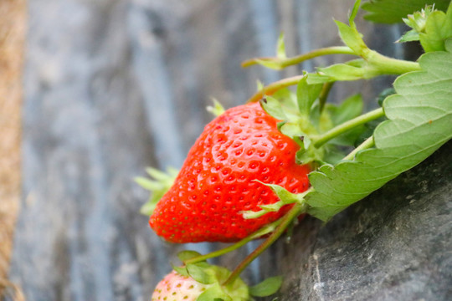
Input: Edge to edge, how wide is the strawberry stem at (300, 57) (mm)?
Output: 2
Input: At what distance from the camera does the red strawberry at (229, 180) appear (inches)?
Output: 8
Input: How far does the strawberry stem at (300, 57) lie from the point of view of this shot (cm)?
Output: 21
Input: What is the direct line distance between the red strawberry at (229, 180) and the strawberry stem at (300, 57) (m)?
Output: 0.04
